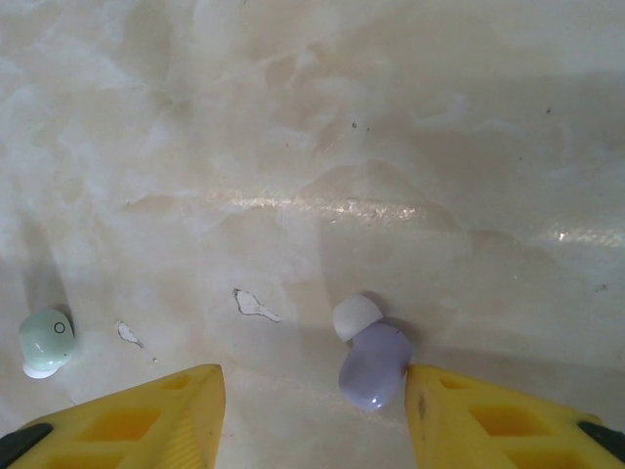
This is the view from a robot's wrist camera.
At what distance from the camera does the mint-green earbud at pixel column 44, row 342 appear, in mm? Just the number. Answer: 132
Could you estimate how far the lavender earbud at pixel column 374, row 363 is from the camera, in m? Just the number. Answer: 0.093
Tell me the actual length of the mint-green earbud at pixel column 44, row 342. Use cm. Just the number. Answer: 2.4
